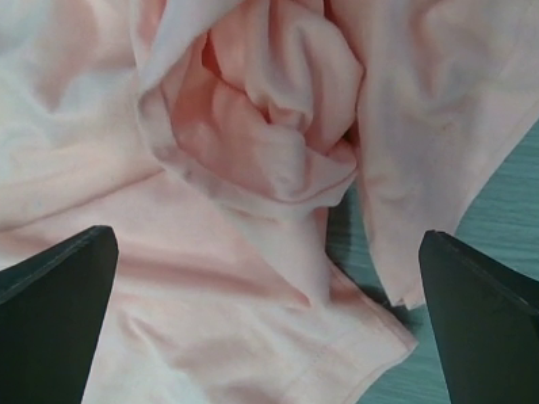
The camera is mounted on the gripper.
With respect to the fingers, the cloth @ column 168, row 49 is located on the left.
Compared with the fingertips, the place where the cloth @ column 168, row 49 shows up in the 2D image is higher.
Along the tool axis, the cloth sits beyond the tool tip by 58mm.
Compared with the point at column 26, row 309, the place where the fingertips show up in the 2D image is higher.
